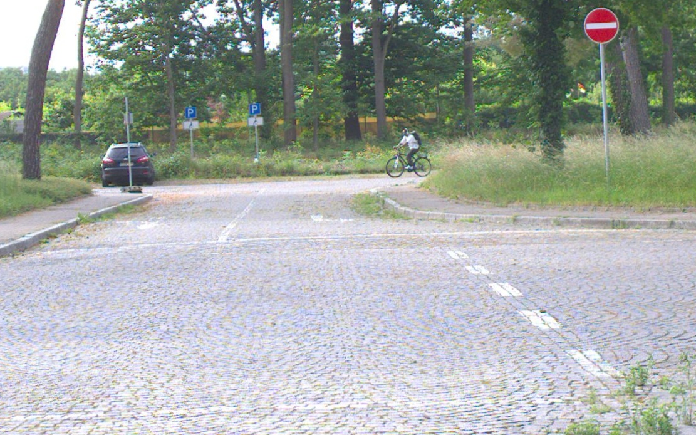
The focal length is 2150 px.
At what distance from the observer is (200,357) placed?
14342mm

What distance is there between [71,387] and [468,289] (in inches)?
291

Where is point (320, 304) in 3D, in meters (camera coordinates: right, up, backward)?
(-0.24, -0.74, -18.49)

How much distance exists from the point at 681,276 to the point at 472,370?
7.18 metres

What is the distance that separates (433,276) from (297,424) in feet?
35.7

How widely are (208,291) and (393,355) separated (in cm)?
630

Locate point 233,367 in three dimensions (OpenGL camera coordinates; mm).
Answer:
(-740, -958, -13852)

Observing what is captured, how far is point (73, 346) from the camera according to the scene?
15.5 m

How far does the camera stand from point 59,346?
51.0 ft

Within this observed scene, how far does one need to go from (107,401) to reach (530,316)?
5.34 metres

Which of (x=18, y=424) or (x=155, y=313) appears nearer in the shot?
(x=18, y=424)

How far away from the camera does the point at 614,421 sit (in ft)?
36.1

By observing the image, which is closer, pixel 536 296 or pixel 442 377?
pixel 442 377

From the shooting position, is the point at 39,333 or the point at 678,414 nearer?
the point at 678,414

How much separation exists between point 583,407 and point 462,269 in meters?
11.2

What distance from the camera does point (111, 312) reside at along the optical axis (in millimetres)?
18186

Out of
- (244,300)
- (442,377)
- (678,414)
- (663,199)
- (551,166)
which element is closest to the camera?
(678,414)

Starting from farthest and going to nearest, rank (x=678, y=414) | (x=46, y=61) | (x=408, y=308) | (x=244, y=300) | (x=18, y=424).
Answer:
(x=46, y=61) > (x=244, y=300) > (x=408, y=308) > (x=18, y=424) > (x=678, y=414)

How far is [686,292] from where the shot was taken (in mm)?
18585

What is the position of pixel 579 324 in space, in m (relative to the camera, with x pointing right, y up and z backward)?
(1.73, -0.79, -16.05)

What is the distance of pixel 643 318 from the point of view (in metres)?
16.3

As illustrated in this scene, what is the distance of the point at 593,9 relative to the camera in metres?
40.3

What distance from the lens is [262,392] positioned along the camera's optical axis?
12352 mm
